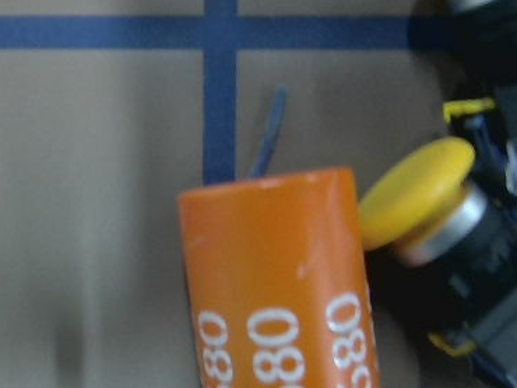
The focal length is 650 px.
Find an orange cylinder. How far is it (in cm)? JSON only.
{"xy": [270, 243], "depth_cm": 15.2}
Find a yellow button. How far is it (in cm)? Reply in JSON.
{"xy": [425, 180], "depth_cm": 16.2}
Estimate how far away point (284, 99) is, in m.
0.194
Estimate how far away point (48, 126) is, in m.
0.196
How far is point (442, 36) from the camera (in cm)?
19.2
